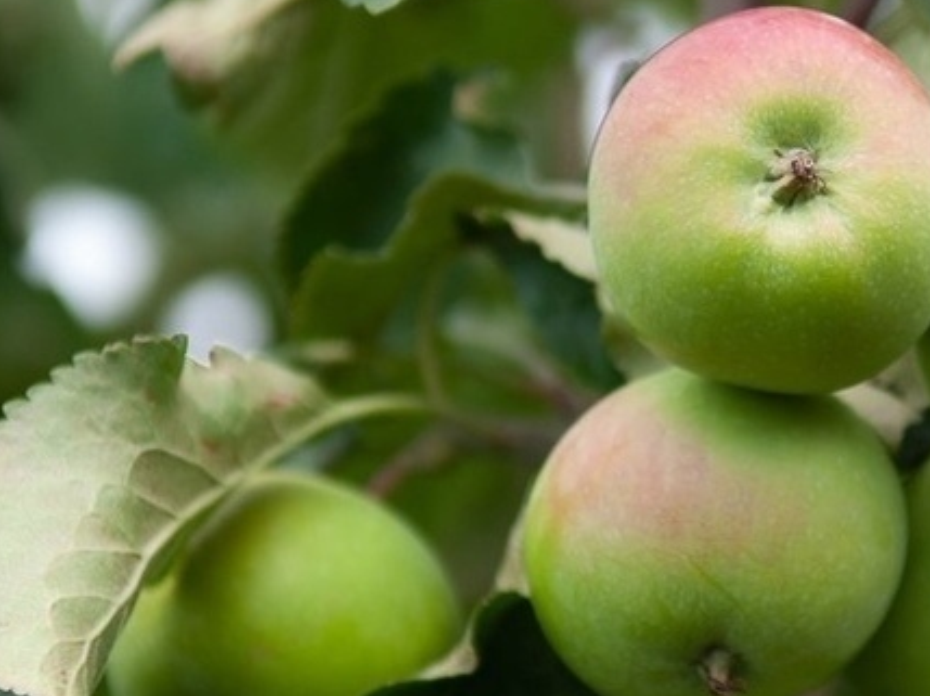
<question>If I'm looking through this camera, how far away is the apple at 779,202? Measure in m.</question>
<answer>approximately 0.521 m</answer>
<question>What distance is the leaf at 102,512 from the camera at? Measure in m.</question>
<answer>approximately 0.548 m</answer>
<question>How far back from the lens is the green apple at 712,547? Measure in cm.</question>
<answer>approximately 52.8 cm</answer>
